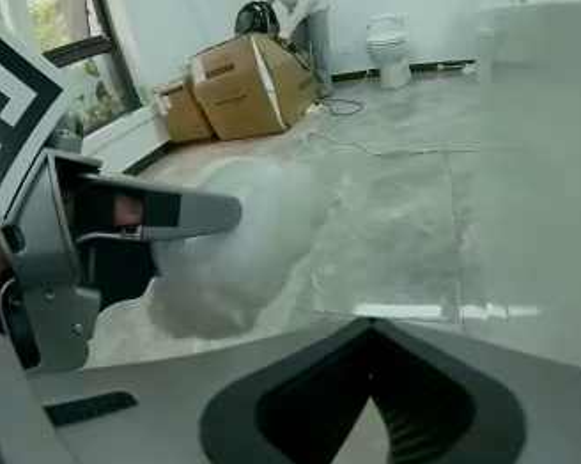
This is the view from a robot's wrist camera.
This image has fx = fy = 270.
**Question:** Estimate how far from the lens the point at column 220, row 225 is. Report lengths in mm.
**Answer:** 183mm, roughly.

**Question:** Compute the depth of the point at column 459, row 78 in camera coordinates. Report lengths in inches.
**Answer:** 69.4in or so.

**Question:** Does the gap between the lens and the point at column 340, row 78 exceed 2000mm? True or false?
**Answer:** true

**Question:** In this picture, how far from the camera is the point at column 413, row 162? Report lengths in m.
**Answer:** Somewhere near 0.990m.

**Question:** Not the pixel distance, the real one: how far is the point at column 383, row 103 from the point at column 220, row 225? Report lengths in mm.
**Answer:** 1888mm or so.

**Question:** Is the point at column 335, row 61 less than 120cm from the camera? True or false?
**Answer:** false

